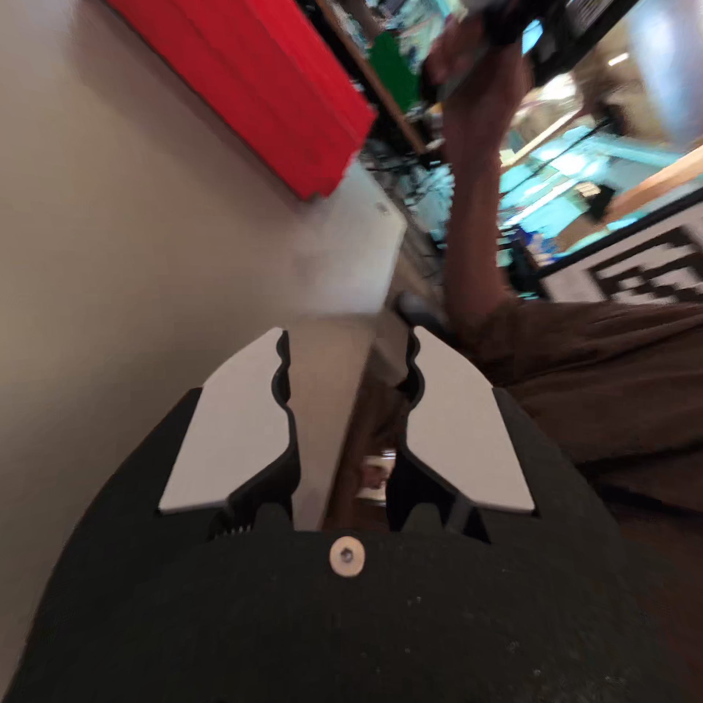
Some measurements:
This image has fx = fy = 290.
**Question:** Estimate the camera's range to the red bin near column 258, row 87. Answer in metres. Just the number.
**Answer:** 0.300

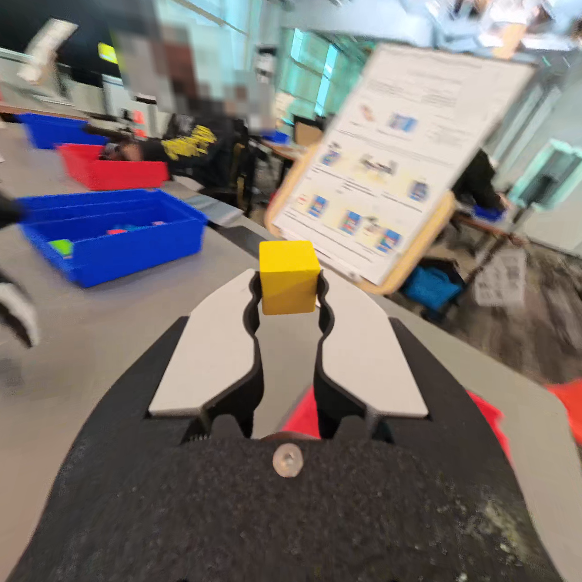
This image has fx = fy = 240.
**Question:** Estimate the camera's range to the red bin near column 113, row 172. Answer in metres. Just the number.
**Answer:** 0.877

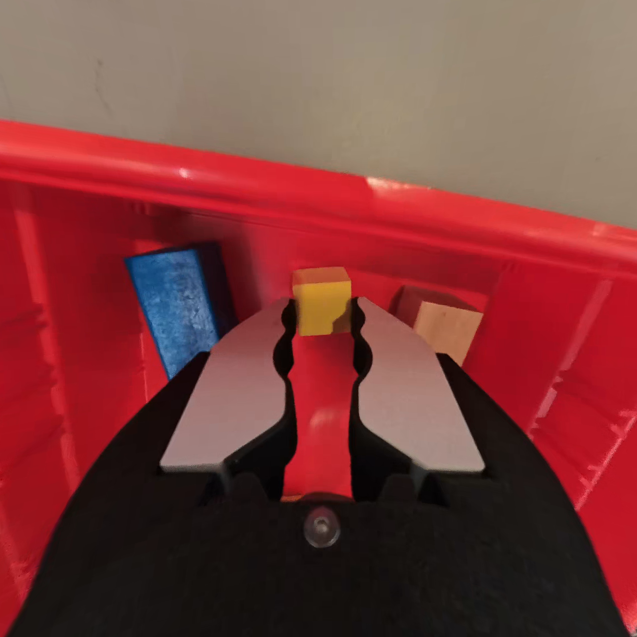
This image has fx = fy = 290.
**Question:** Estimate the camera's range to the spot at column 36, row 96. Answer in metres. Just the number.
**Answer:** 0.125

